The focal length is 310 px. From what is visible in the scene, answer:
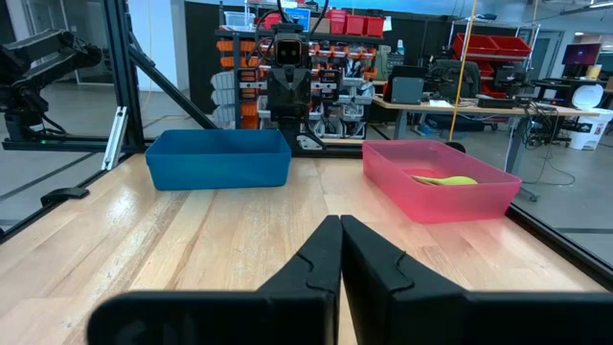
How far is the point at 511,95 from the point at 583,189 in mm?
1207

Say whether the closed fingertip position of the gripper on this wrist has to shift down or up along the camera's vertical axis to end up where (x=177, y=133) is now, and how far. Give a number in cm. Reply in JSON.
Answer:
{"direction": "up", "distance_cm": 11.3}

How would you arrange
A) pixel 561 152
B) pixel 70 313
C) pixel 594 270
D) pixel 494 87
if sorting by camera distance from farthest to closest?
1. pixel 561 152
2. pixel 494 87
3. pixel 594 270
4. pixel 70 313

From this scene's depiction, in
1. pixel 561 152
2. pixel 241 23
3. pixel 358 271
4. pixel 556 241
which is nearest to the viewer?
pixel 358 271

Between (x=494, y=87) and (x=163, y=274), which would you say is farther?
(x=494, y=87)

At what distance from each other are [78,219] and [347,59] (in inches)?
83.76

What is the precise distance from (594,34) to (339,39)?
13.242 ft

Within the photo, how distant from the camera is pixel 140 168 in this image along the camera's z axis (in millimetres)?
631

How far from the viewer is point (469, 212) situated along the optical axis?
0.491m

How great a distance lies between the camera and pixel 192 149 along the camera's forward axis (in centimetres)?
70.9

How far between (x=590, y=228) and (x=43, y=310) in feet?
10.294

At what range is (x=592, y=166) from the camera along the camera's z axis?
359.8 centimetres

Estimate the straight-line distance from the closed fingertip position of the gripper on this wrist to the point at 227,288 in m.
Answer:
0.267

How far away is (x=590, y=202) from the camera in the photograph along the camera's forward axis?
271.2cm

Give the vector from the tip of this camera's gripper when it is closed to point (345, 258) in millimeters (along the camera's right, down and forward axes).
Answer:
(0, 5, -22)

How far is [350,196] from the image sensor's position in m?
0.568

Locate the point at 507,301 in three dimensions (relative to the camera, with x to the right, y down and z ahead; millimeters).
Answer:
(22, 14, 35)

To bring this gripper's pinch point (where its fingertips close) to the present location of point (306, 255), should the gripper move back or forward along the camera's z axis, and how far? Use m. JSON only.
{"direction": "back", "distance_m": 0.036}

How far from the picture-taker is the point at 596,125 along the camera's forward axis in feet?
12.715

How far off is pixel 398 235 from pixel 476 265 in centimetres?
10.4

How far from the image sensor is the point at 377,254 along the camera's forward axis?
0.243ft

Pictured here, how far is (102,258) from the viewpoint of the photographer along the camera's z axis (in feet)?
1.196

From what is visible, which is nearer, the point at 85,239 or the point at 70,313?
the point at 70,313

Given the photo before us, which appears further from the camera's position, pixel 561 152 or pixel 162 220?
pixel 561 152

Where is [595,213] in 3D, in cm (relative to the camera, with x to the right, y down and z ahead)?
(238.2, 30.6, 254.7)

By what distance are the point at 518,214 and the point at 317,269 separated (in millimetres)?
573

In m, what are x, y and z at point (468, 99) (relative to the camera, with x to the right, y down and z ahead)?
(1.374, -0.654, 2.627)
